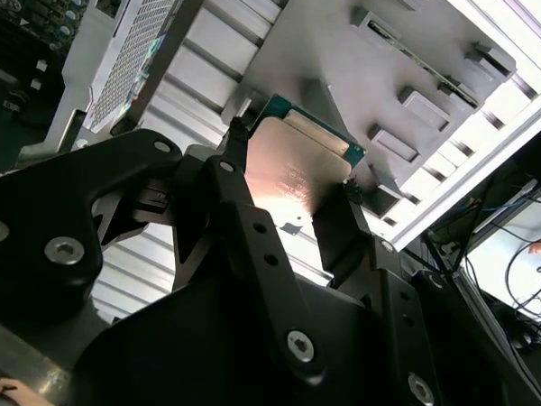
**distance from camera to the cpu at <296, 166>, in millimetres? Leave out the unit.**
142

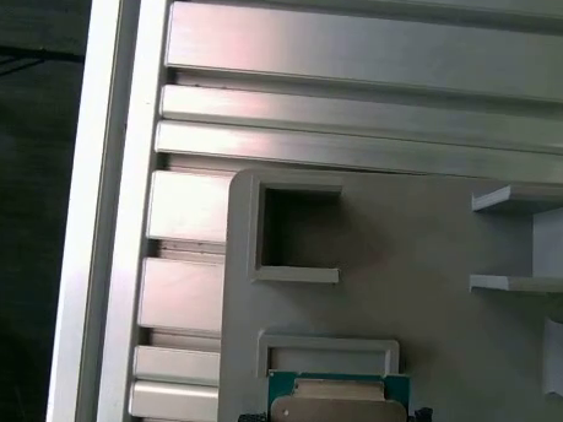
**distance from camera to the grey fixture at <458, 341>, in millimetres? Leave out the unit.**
205

